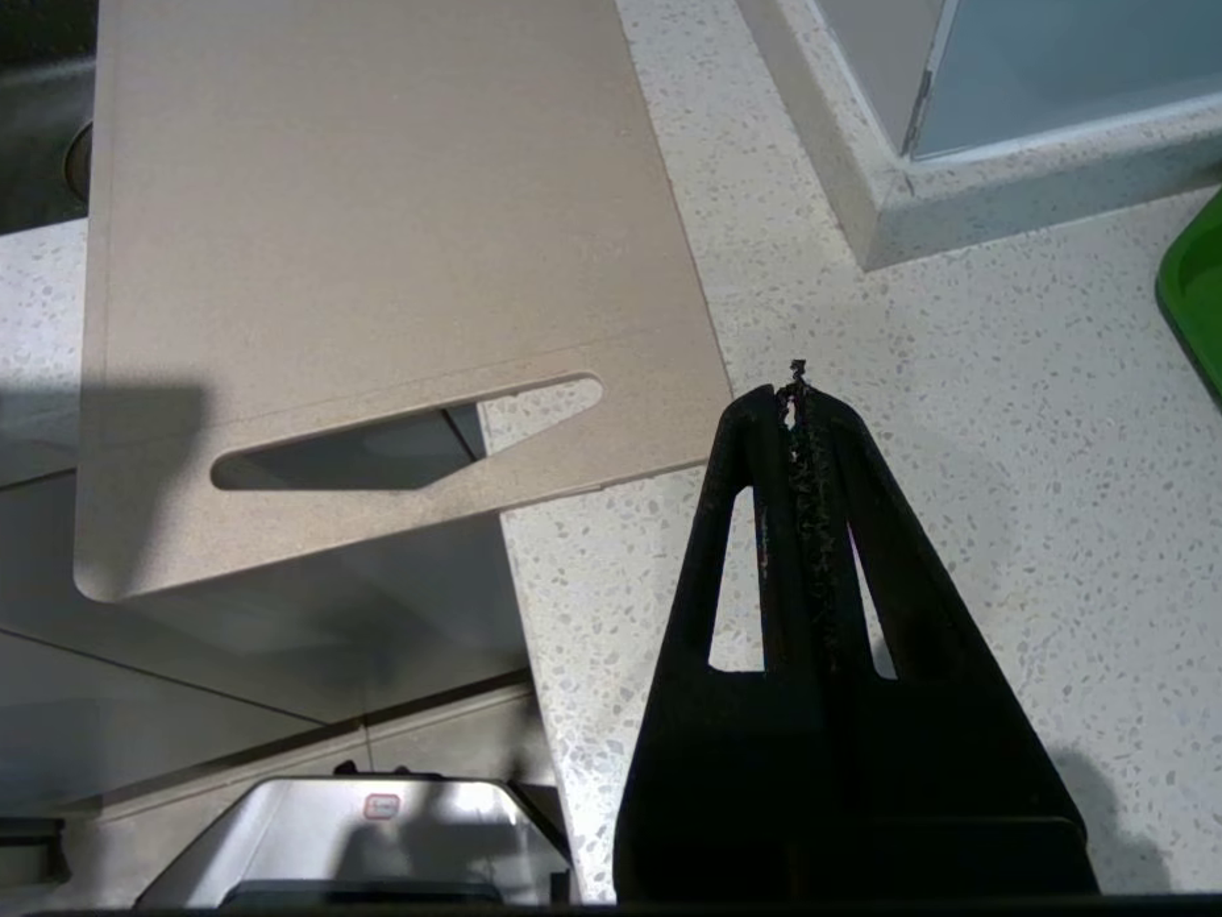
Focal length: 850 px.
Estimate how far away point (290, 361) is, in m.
0.32
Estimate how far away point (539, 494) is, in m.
0.31
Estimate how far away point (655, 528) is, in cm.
30.9
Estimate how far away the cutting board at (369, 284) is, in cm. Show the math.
Actual size: about 24.0 cm
Edges: (88, 284), (698, 284)
Size in pixels = 698 - 88 = 610 px
Depth = focal length * actual size / size in pixels = 850 * 24.0 / 610 = 33.4 cm
